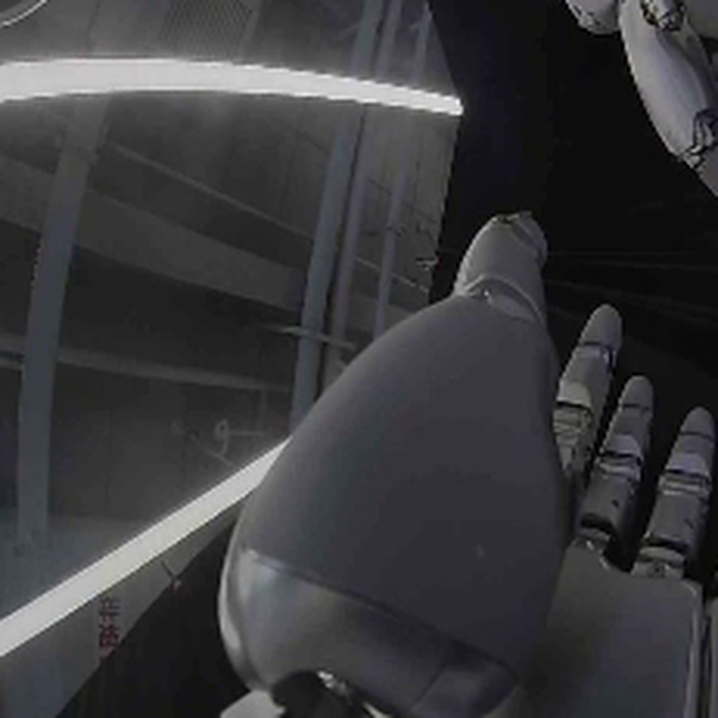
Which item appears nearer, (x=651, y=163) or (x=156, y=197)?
(x=651, y=163)

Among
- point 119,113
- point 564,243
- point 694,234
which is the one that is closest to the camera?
point 694,234

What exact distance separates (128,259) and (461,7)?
1.735 metres

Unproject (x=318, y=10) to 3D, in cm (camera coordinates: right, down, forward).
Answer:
(-33.5, -165.5, 226.4)

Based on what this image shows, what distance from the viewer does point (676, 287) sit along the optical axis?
2.758ft

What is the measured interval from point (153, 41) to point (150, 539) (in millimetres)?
1774

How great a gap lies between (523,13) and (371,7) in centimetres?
131.5

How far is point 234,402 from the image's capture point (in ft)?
8.127

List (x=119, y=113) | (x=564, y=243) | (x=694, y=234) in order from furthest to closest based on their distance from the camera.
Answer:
(x=119, y=113) > (x=564, y=243) > (x=694, y=234)

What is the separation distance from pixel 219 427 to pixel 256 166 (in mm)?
1160

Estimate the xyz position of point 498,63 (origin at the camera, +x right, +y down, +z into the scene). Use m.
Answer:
(0.501, -0.912, 1.404)

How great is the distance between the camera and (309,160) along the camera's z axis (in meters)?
2.463

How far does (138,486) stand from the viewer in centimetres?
232.2

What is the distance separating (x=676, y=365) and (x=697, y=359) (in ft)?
0.171

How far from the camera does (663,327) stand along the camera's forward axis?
814mm

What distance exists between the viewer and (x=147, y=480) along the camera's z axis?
235.2 cm

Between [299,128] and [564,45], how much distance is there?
1.629m

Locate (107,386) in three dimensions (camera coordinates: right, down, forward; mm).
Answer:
(-1370, 150, 2174)

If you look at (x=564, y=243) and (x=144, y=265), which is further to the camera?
(x=144, y=265)

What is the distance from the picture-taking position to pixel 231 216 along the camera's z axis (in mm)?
2277

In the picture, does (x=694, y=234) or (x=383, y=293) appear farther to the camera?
(x=383, y=293)

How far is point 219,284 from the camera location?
2198 mm

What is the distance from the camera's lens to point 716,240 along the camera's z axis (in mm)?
798
